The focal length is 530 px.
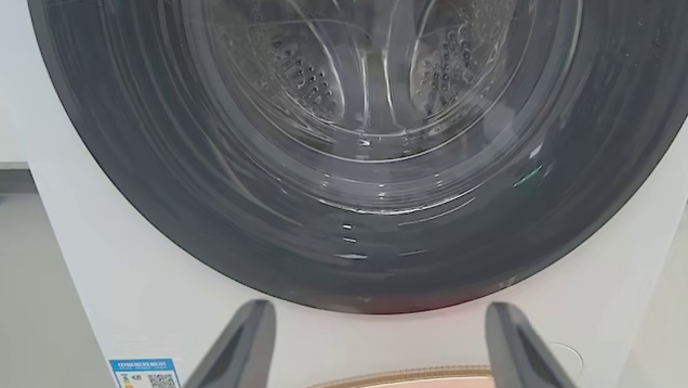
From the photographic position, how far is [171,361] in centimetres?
54.5

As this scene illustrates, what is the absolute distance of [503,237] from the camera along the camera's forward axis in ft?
1.407

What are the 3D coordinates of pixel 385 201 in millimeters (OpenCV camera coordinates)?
(37, 8, 468)

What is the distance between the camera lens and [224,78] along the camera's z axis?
433 millimetres

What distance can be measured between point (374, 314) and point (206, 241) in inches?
7.12

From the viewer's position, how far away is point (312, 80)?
452 millimetres

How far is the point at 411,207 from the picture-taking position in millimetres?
455

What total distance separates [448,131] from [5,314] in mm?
714

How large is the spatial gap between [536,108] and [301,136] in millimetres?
200

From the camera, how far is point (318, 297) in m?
0.461

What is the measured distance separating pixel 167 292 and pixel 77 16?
0.249 meters

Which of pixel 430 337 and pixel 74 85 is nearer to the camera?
pixel 74 85

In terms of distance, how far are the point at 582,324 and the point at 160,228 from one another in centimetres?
42.0

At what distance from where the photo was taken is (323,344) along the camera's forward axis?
21.05 inches

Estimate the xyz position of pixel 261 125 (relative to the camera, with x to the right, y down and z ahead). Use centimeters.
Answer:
(-6.8, -5.6, 45.7)

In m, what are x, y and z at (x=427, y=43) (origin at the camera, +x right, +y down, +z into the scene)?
(0.069, -0.120, 0.436)

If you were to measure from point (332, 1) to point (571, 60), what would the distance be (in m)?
0.191

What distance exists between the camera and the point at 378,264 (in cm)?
44.4

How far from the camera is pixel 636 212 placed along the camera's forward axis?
46.4 centimetres
